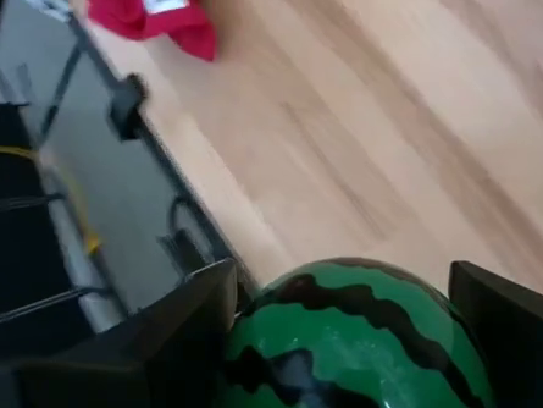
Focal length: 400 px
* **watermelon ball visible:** Yes
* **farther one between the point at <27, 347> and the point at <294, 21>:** The point at <27, 347>
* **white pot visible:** No
